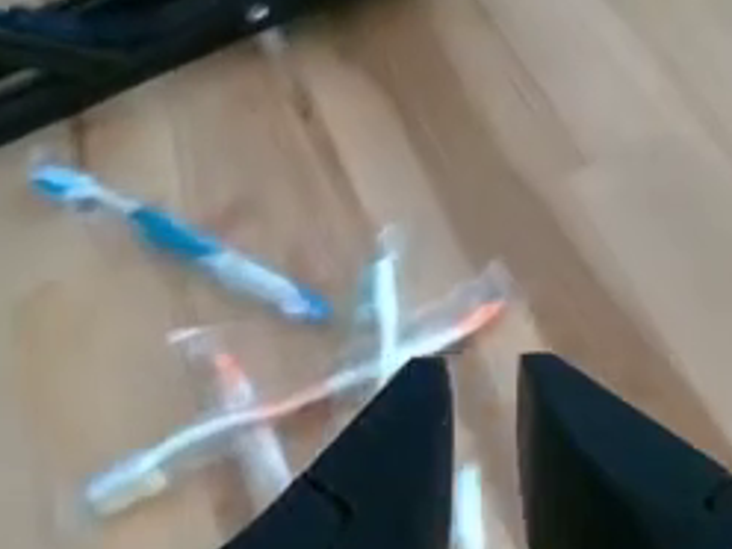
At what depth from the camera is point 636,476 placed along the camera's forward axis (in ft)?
0.240

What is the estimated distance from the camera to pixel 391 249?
426 millimetres

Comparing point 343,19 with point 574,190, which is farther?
point 343,19

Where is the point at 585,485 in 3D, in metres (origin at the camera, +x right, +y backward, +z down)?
(0.018, -0.077, 0.017)

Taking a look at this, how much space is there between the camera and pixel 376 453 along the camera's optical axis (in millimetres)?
78

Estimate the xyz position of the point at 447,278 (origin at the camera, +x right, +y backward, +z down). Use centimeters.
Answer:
(3.5, -41.1, 0.2)

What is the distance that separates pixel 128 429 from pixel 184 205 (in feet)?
0.382

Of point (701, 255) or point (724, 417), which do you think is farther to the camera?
point (701, 255)

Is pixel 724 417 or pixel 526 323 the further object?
pixel 526 323

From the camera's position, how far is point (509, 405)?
1.223 feet

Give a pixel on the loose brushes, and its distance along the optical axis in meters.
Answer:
(216, 358), 0.416 meters

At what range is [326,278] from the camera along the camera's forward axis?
1.402ft

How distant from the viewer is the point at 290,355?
40.9cm

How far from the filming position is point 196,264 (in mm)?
449

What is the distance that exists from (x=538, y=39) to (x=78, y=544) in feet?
1.023

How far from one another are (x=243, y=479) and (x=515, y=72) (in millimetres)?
231

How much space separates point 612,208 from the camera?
16.08 inches

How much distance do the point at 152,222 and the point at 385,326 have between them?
134 millimetres
